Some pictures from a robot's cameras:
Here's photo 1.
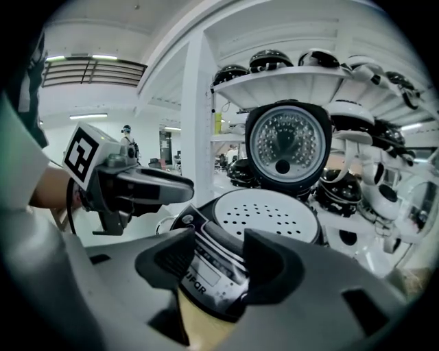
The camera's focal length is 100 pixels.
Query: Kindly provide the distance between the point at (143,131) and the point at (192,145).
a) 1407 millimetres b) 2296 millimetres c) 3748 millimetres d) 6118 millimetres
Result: c
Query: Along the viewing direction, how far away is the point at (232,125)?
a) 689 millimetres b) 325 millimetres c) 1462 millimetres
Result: a
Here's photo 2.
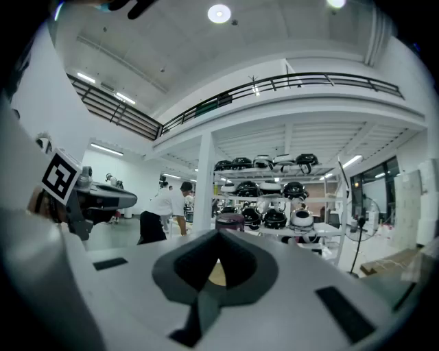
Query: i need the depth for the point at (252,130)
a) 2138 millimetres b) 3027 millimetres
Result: a
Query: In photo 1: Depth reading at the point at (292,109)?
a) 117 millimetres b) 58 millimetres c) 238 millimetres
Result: c
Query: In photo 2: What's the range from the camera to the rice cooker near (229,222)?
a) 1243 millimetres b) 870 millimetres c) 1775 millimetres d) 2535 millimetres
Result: b
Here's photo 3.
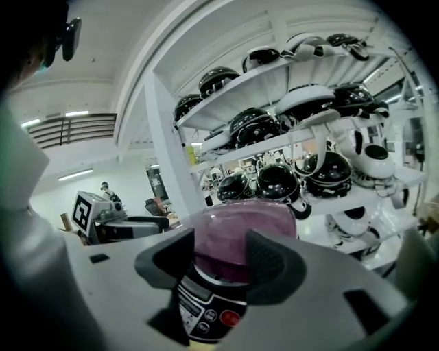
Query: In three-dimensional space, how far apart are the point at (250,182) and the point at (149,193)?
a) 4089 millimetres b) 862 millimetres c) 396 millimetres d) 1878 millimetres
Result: a
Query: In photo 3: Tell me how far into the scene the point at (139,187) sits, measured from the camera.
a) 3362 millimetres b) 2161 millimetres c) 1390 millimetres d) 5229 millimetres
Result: a
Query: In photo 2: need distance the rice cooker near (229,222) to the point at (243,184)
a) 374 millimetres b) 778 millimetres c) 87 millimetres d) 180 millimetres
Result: b
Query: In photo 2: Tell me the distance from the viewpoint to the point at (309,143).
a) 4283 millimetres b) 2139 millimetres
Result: b
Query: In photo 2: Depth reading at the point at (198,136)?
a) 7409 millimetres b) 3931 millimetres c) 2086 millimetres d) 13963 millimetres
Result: c
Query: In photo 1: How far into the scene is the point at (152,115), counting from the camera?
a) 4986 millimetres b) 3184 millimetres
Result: b
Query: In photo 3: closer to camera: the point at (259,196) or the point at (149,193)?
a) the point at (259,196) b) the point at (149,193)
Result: a
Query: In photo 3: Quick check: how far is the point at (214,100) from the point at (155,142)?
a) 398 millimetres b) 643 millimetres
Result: b
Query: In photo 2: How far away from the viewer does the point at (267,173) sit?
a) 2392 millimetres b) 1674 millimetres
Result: b
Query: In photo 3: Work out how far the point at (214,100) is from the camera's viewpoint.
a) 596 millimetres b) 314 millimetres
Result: a
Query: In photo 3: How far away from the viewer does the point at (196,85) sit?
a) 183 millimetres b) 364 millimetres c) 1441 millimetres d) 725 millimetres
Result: c
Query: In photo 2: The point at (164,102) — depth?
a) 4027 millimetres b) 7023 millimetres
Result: a
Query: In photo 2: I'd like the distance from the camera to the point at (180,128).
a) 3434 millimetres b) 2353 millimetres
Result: b
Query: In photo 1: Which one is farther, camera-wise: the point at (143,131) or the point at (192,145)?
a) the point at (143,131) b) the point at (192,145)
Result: a
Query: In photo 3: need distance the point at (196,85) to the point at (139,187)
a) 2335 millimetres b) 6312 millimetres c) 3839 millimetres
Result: c
